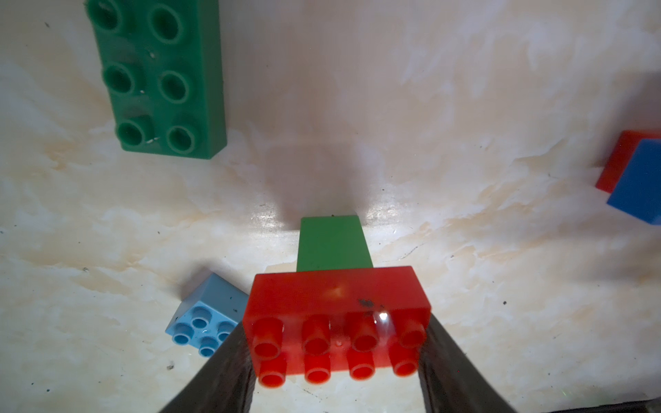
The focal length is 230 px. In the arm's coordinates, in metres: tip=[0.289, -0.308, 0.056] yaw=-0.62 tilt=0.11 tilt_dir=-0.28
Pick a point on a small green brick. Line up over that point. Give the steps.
Small green brick: pixel (334, 243)
Going straight down, the gripper lands at: (323, 254)
Gap right in the image ≈ 0.003 m
Gap up in the image ≈ 0.025 m
Image right, in the arm's axes = (cos(yaw), sin(yaw)) = (cos(-0.62), sin(-0.62)) = (0.814, -0.581)
Image up, in the arm's axes = (-sin(yaw), cos(yaw)) = (0.581, 0.814)
Move = gap right × image right + gap up × image up = 0.003 × (0.814, -0.581) + 0.025 × (0.581, 0.814) = (0.017, 0.019) m
Target = tip + move = (0.289, -0.308) + (0.017, 0.019) = (0.306, -0.289) m
Distance to move = √(0.017² + 0.019²) = 0.025 m
Lined up before moving (within 0.02 m)? 0.025 ≥ 0.02, so no
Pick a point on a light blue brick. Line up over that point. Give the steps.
Light blue brick: pixel (205, 315)
Going straight down, the gripper lands at: (323, 254)
Gap right in the image ≈ -0.064 m
Gap up in the image ≈ -0.016 m
Image right, in the arm's axes = (cos(yaw), sin(yaw)) = (cos(-0.62), sin(-0.62)) = (0.814, -0.581)
Image up, in the arm's axes = (-sin(yaw), cos(yaw)) = (0.581, 0.814)
Move = gap right × image right + gap up × image up = -0.064 × (0.814, -0.581) + (-0.016) × (0.581, 0.814) = (-0.061, 0.024) m
Target = tip + move = (0.289, -0.308) + (-0.061, 0.024) = (0.228, -0.284) m
Distance to move = √((-0.061)² + 0.024²) = 0.066 m
Lined up before moving (within 0.02 m)? 0.066 ≥ 0.02, so no
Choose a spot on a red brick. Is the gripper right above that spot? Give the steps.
Red brick: pixel (336, 296)
Going straight down, the gripper lands at: (323, 254)
Gap right in the image ≈ 0.000 m
Gap up in the image ≈ 0.032 m (measured parallel to the ground, though from here the point appears below the landing spot)
Image right, in the arm's axes = (cos(yaw), sin(yaw)) = (cos(-0.62), sin(-0.62)) = (0.814, -0.581)
Image up, in the arm's axes = (-sin(yaw), cos(yaw)) = (0.581, 0.814)
Move = gap right × image right + gap up × image up = 0.000 × (0.814, -0.581) + 0.032 × (0.581, 0.814) = (0.019, 0.026) m
Target = tip + move = (0.289, -0.308) + (0.019, 0.026) = (0.308, -0.282) m
Distance to move = √(0.019² + 0.026²) = 0.032 m
Lined up (within 0.02 m)? 0.032 ≥ 0.02, so no
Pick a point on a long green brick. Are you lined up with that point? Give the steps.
Long green brick: pixel (160, 78)
Going straight down, the gripper lands at: (323, 254)
Gap right in the image ≈ -0.053 m
Gap up in the image ≈ 0.088 m
Image right, in the arm's axes = (cos(yaw), sin(yaw)) = (cos(-0.62), sin(-0.62)) = (0.814, -0.581)
Image up, in the arm's axes = (-sin(yaw), cos(yaw)) = (0.581, 0.814)
Move = gap right × image right + gap up × image up = -0.053 × (0.814, -0.581) + 0.088 × (0.581, 0.814) = (0.008, 0.102) m
Target = tip + move = (0.289, -0.308) + (0.008, 0.102) = (0.297, -0.206) m
Distance to move = √(0.008² + 0.102²) = 0.102 m
Lined up (within 0.02 m)? 0.102 ≥ 0.02, so no
